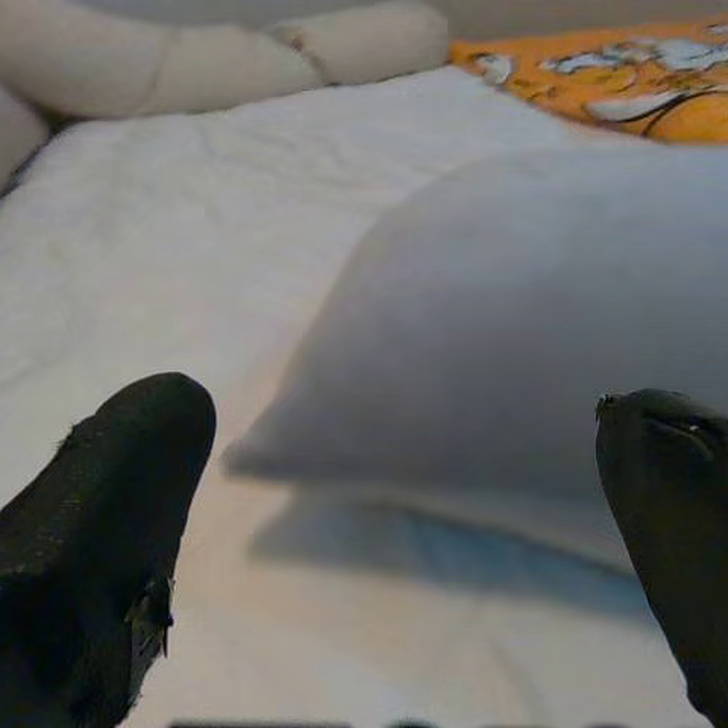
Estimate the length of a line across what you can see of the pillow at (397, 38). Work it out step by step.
Physical size ≈ 23.3 cm
Opposite edges: (307, 55), (447, 29)
Apparent size = √((447 - 307)² + (55 - 29)²) = 142 px
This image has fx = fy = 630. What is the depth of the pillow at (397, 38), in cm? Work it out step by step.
Depth = focal length × physical size / apparent size = 630 × 23.3 / 142 = 103.4 cm
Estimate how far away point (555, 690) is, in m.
0.227
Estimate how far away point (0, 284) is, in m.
0.534
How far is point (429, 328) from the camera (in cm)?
22.6
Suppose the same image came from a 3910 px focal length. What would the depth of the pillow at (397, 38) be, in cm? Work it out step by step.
Depth = focal length × physical size / apparent size = 3910 × 23.3 / 142 = 641.6 cm
